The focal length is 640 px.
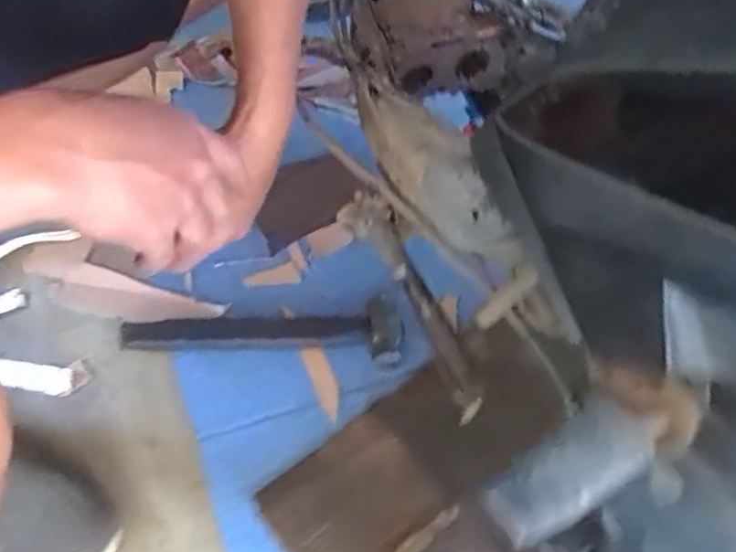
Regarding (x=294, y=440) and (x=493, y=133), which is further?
(x=294, y=440)

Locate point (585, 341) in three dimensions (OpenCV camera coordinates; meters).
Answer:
(0.107, 0.032, 0.325)

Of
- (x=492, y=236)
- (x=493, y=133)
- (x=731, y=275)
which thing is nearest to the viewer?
(x=731, y=275)

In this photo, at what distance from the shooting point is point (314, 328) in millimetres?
745

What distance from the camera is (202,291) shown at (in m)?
0.761

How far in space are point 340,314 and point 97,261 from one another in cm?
30.9

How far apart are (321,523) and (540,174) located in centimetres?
40.4

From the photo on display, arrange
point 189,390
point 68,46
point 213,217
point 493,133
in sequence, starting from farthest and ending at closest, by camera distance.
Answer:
point 189,390, point 68,46, point 493,133, point 213,217

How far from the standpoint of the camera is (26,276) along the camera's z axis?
759 mm

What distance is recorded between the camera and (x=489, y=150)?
43.5cm

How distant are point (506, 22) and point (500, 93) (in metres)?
0.080

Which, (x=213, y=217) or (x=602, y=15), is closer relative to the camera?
(x=602, y=15)

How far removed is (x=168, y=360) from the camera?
0.692 metres

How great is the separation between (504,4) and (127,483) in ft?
2.210

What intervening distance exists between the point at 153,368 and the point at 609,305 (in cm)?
52.0

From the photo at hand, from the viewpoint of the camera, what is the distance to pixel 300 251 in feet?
2.719

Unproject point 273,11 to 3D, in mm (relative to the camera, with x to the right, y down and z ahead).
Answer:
(-64, -179, 431)

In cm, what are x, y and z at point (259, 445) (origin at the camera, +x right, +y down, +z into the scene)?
(-11.4, 17.6, 66.3)

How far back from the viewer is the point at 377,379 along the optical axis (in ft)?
2.368

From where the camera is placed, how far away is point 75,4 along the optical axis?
601 mm

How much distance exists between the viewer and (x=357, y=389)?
2.355 ft

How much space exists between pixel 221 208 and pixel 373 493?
35.6 centimetres
